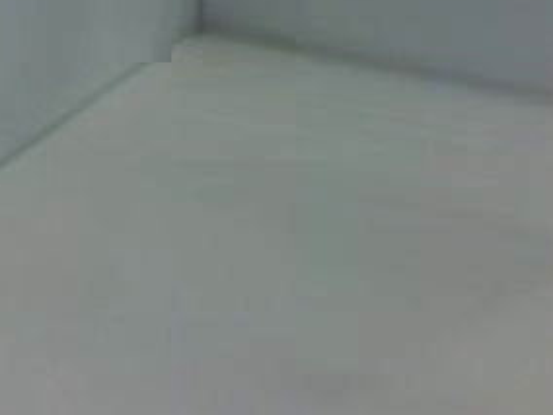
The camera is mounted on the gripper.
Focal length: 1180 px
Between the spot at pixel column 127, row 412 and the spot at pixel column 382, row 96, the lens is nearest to the spot at pixel column 127, row 412.
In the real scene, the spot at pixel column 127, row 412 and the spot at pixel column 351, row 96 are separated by 33.7 centimeters, point to point.
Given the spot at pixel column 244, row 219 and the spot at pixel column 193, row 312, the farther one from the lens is the spot at pixel column 244, row 219.
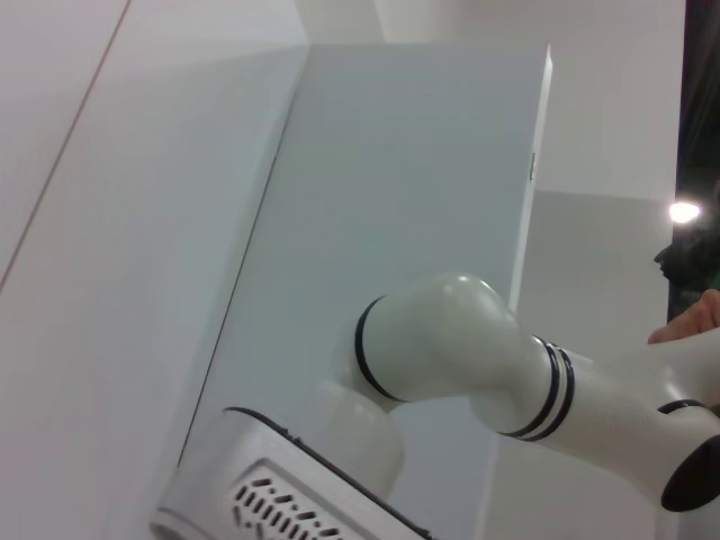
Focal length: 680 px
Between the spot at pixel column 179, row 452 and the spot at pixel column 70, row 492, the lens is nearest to the spot at pixel column 70, row 492.
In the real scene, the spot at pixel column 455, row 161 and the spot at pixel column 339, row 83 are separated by 24.1 centimeters, point to point.
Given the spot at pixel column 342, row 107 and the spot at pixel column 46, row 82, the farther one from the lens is the spot at pixel column 342, row 107.
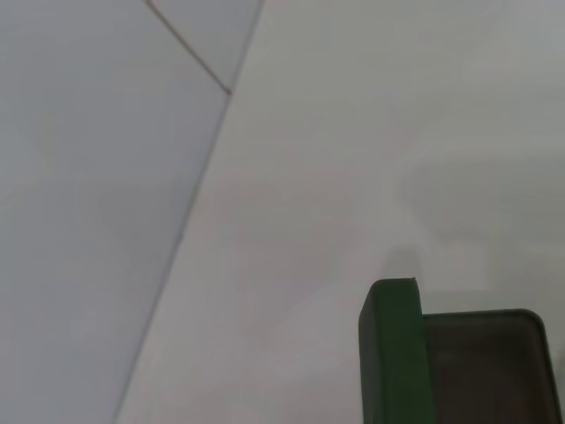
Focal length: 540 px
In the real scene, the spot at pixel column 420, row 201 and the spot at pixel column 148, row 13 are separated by 23.2 centimeters, point to point.
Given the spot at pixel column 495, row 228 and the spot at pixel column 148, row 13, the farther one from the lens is the spot at pixel column 148, row 13.
